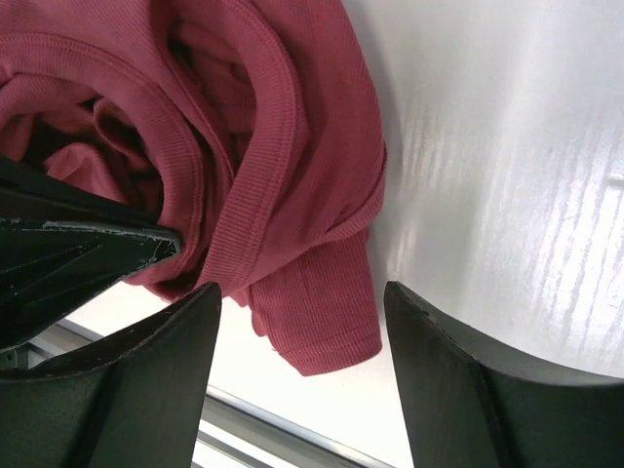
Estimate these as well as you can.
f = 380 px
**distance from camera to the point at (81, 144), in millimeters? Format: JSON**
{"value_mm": 220}

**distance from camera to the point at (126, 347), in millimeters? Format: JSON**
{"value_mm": 84}

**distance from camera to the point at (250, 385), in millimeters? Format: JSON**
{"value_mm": 248}

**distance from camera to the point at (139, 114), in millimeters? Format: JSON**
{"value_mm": 173}

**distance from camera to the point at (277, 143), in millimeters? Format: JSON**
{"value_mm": 163}

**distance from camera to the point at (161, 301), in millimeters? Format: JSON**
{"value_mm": 267}

